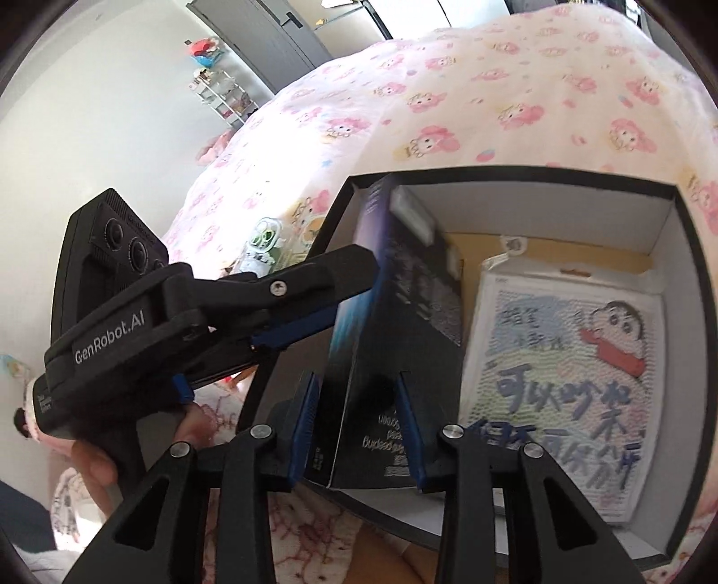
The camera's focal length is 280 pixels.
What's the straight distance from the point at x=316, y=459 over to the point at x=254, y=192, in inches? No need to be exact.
23 inches
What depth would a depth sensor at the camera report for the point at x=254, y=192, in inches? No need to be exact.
22 inches
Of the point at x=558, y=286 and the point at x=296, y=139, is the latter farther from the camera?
yes
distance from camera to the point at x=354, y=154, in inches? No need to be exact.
16 inches
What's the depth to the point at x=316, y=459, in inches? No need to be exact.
4 inches
